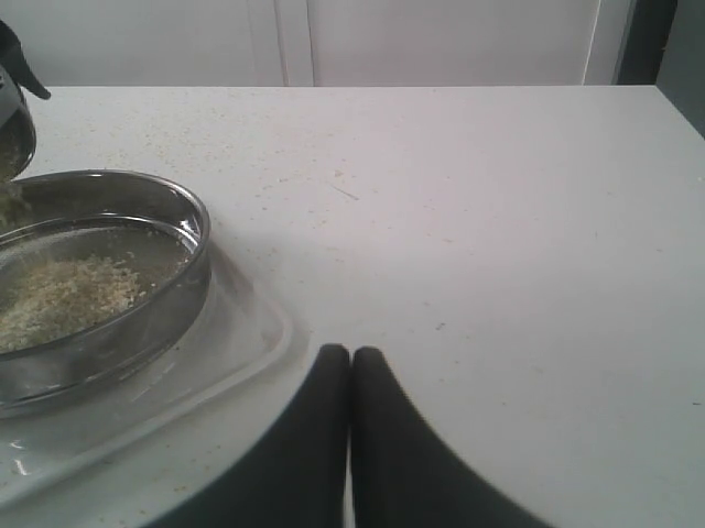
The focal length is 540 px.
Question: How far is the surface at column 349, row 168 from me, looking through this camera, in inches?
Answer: Approximately 21.3 in.

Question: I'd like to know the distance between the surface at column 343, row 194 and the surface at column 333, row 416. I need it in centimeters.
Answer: It comes to 42.3 cm.

